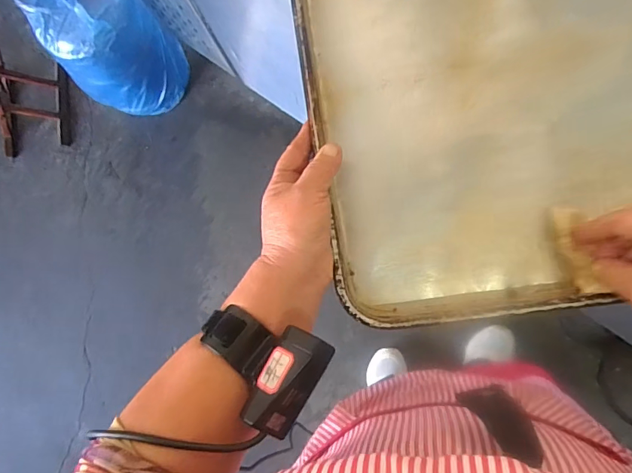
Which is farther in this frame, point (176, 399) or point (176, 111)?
point (176, 111)

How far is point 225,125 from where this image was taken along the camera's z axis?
138.5cm

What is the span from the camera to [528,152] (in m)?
0.39

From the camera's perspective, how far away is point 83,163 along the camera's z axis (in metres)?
1.45

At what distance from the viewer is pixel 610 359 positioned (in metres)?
1.16

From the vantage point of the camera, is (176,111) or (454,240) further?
(176,111)

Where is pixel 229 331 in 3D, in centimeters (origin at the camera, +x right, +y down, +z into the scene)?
(-5.9, 6.5, 29.1)

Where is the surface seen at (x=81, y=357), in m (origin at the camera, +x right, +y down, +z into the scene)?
(-0.782, 0.403, 1.362)

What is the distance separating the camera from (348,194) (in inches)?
15.26

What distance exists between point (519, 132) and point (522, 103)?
0.081ft

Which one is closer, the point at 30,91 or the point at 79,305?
the point at 79,305

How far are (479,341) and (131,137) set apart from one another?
122.6cm

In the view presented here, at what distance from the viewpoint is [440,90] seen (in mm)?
393

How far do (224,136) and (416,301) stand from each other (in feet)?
3.75

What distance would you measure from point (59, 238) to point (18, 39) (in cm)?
73.1

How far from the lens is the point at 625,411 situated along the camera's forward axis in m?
1.13

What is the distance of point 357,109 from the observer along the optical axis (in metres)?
0.39

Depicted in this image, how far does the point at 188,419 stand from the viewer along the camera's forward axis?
27.5 centimetres

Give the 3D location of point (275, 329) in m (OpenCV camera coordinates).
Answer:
(-0.029, 0.067, 0.307)

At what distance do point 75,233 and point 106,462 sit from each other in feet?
4.45

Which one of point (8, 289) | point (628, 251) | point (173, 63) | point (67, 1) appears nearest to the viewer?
point (628, 251)

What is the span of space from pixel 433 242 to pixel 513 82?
149 mm

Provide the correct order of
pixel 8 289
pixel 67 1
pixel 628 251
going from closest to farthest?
pixel 628 251 < pixel 67 1 < pixel 8 289
